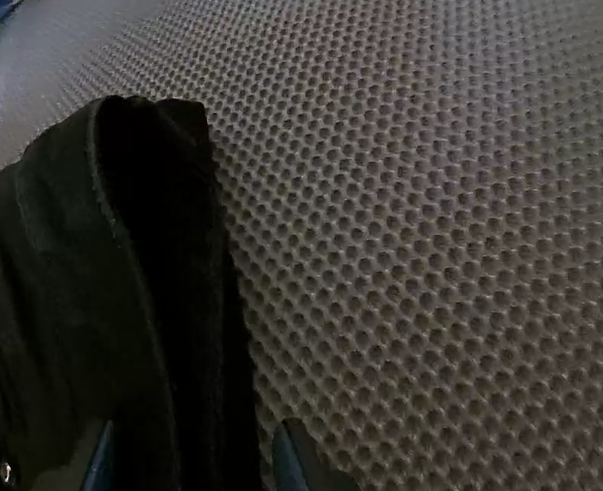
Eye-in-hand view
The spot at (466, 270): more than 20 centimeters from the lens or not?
No.
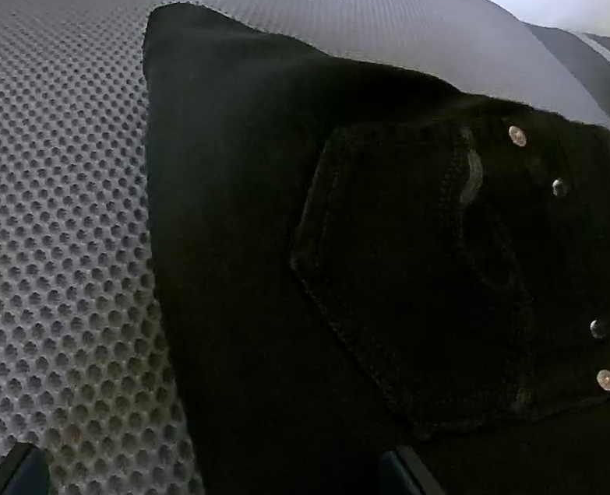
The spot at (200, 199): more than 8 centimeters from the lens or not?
Yes.
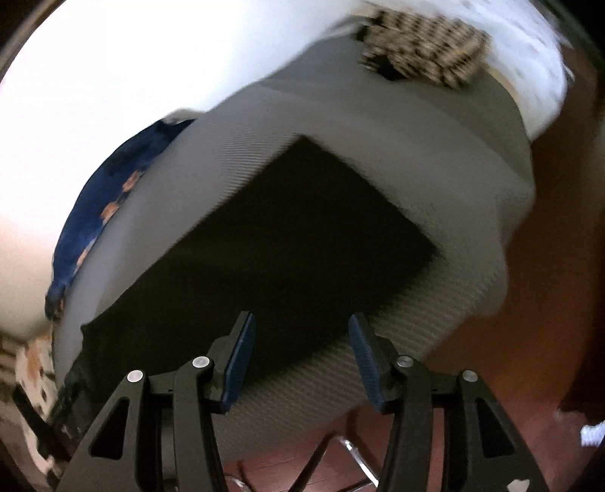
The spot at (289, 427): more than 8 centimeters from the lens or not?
Yes.
